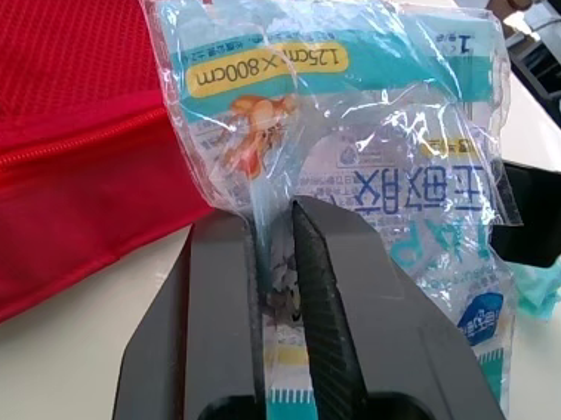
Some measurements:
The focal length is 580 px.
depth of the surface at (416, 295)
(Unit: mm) 72 millimetres
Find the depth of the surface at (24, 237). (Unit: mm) 165 millimetres
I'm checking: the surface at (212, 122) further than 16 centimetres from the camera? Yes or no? no
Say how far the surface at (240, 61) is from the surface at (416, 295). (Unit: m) 0.057 metres
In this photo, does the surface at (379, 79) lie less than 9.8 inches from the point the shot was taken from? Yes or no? yes
